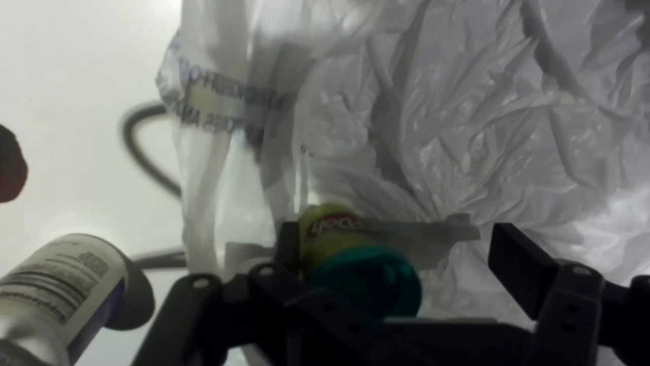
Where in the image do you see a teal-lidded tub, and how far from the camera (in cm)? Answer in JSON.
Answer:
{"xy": [366, 274], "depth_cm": 14.2}

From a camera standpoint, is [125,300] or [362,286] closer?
[362,286]

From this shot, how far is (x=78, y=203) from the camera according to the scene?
0.621ft

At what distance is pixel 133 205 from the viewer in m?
0.191

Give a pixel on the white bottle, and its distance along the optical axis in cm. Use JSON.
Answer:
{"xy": [61, 290], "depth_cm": 16.1}

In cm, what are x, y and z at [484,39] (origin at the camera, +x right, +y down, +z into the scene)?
(7.1, -6.5, 16.7)

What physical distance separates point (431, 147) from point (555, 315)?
0.108 metres

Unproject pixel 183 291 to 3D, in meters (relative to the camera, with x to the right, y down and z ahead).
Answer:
(-0.040, 0.030, 0.104)

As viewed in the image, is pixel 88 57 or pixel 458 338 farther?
pixel 88 57

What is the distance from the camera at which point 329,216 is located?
6.72 inches

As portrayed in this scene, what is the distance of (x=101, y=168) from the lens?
7.19 inches

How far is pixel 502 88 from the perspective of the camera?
0.177m

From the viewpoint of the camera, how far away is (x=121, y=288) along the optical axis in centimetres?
19.6

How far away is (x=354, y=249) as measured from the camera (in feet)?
0.463

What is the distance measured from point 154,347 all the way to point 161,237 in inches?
4.94

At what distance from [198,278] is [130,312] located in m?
0.142

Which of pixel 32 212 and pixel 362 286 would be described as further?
pixel 32 212

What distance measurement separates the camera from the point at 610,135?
0.604 ft

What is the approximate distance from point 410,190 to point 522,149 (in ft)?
0.195
